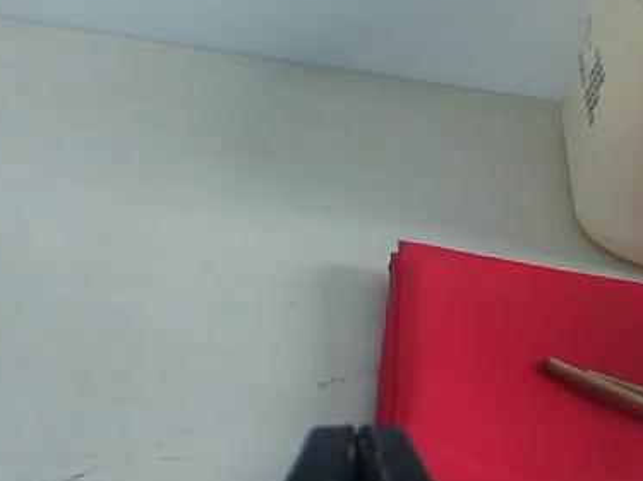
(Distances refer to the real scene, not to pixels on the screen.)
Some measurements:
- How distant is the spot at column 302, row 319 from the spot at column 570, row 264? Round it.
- 17 cm
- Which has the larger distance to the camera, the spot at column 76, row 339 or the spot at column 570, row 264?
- the spot at column 570, row 264
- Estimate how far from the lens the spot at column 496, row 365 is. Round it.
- 39 cm
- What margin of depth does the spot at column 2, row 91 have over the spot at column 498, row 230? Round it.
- 8 cm
